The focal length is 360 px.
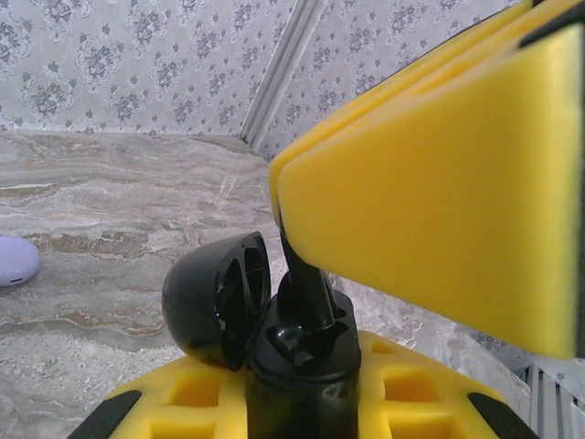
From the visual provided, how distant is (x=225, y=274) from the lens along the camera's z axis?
67mm

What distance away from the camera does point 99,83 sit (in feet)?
1.749

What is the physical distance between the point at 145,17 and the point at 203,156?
0.750 ft

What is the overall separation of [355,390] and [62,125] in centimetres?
61.7

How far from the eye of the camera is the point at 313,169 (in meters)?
0.050

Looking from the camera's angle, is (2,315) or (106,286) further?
(106,286)

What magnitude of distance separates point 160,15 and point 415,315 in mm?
604

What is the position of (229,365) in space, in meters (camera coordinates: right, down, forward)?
(-0.012, 0.026, 0.063)

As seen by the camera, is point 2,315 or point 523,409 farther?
point 523,409

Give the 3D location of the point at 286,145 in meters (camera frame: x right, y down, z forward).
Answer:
(-0.024, -0.171, 0.830)

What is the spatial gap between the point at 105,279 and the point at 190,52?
1.438ft

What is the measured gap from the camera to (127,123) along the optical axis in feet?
2.003

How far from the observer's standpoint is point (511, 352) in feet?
2.061

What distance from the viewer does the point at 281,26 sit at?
73.3 cm

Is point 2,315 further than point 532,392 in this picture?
No

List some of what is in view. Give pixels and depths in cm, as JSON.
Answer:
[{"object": "small glossy black wireless earbud", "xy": [306, 279], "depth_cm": 7.4}, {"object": "glossy black charging case", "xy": [294, 351], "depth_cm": 6.6}]

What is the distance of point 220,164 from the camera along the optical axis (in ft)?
2.163

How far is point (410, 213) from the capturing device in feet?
0.141
